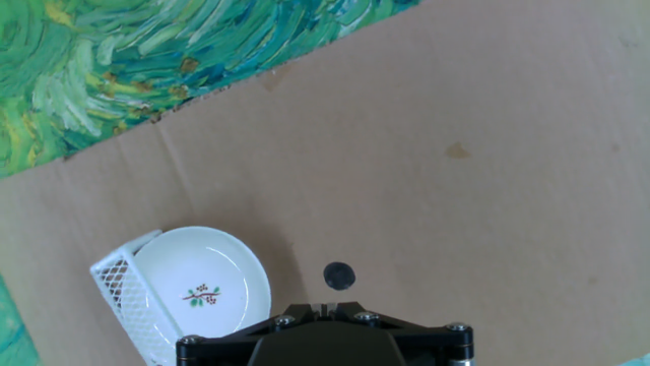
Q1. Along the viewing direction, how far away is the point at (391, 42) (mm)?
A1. 330 millimetres

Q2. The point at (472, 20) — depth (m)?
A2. 0.327 metres

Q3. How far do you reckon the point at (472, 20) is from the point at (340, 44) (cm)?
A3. 9.5 centimetres

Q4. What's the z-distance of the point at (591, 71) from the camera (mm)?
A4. 326 millimetres

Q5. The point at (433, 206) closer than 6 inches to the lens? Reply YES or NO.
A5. NO

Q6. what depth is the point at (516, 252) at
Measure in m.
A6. 0.335 metres

